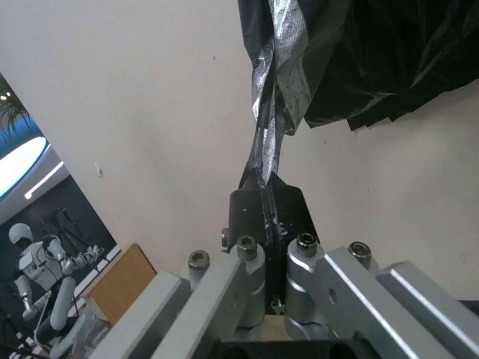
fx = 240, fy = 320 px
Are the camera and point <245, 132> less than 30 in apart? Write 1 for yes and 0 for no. 1
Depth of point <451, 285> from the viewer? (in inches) 19.1
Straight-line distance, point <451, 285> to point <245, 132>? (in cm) 48.7
